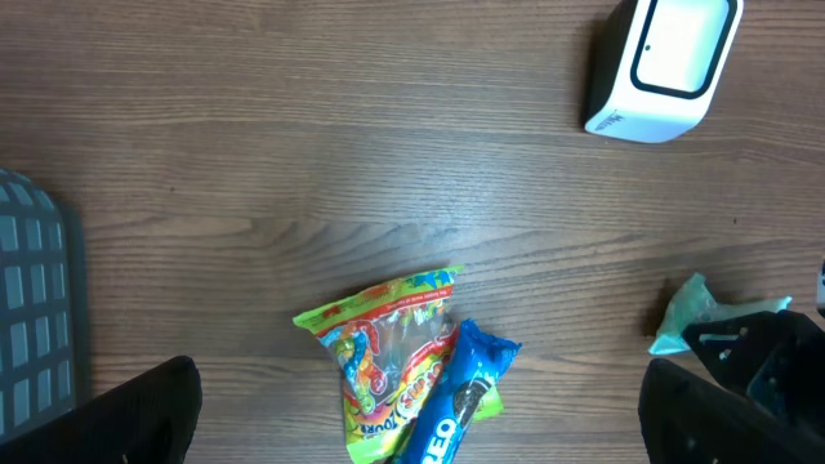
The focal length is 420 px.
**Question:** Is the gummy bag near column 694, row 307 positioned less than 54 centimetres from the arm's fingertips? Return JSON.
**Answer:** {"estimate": true}

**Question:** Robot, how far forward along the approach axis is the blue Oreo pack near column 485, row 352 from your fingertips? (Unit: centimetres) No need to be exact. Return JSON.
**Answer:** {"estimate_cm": 19}

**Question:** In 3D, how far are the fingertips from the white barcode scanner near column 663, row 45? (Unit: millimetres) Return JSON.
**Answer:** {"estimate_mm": 370}

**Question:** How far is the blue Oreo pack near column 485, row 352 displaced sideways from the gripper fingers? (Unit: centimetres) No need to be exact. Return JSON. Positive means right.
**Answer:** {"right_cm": 6}

